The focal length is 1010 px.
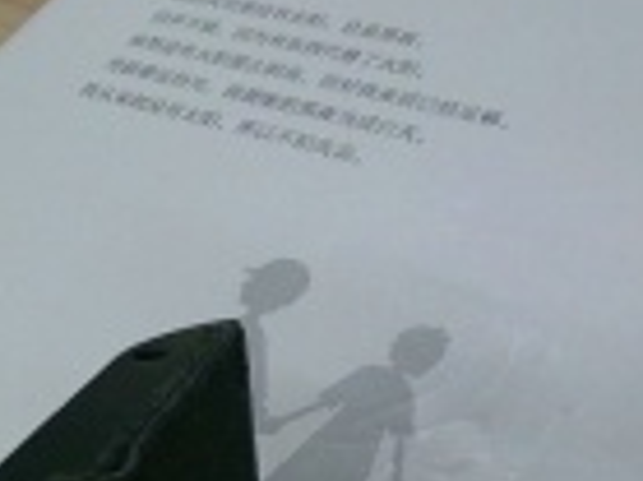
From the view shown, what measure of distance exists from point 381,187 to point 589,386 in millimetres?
44

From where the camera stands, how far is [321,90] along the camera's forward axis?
0.522 feet

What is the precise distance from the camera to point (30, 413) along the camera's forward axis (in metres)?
0.13

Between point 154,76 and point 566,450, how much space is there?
0.10 m

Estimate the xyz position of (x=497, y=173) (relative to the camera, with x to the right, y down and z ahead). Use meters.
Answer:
(0.025, -0.009, 0.138)

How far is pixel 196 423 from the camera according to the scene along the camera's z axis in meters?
0.09

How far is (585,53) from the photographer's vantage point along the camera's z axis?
0.494ft

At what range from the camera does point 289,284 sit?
13.4cm

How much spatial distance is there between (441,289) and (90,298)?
4.8 cm

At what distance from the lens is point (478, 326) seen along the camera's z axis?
122 millimetres

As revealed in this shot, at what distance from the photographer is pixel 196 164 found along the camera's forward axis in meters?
0.15

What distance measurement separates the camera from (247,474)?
0.314 ft

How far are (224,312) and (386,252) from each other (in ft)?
0.07

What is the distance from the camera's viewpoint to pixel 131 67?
176 mm

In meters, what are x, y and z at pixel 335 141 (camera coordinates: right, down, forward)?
(0.003, -0.014, 0.150)

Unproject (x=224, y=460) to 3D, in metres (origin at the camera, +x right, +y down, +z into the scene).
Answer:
(-0.008, 0.019, 0.090)
